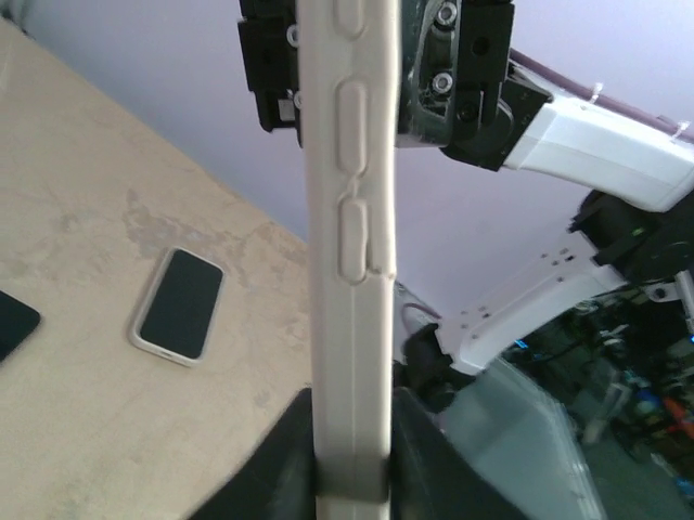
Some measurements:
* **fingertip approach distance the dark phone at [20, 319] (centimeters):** 22
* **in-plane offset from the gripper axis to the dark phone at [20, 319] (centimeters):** left 28, then down 12
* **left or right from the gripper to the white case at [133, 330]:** left
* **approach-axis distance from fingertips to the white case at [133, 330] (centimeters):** 27
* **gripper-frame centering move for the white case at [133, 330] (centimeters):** left 21, then down 17
